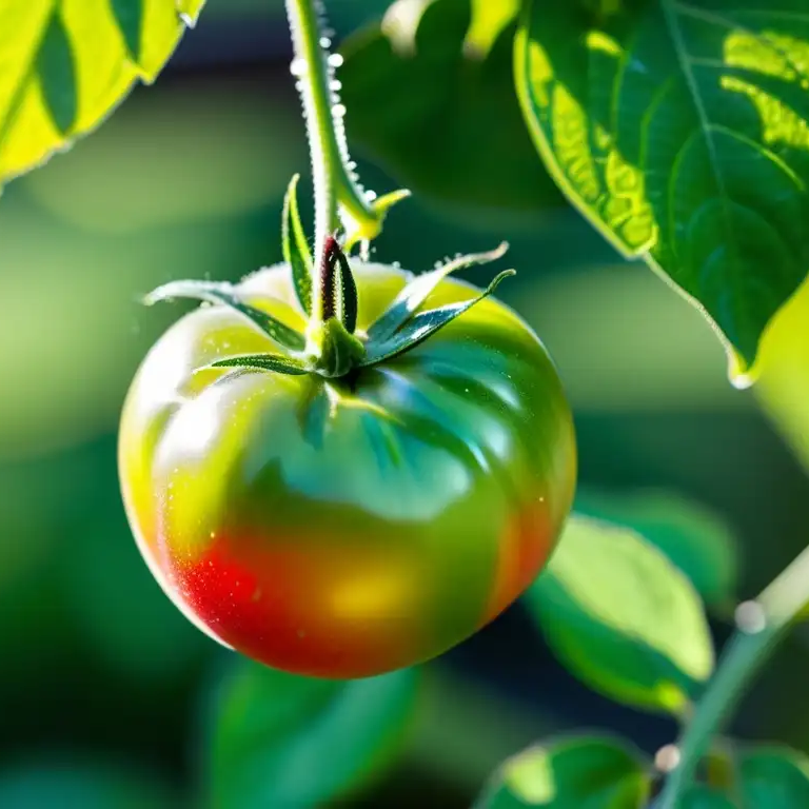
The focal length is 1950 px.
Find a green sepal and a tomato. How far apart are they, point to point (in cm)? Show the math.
Green sepal: pixel (228, 300), depth: about 29.1 cm
Tomato: pixel (346, 481), depth: about 27.5 cm
Difference in the image plane: about 3.1 cm
Depth difference = 29.1 - 27.5 = 1.6 cm
Total distance = sqrt(difference in the image plane^2 + depth difference^2) = sqrt(3.1^2 + 1.6^2) = 3.5 cm
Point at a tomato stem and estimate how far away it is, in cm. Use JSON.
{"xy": [328, 277], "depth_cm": 28.0}
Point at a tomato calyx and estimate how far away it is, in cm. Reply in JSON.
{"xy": [335, 308], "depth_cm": 28.8}
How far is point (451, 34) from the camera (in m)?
0.373
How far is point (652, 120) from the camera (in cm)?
28.7
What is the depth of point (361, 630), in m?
0.280
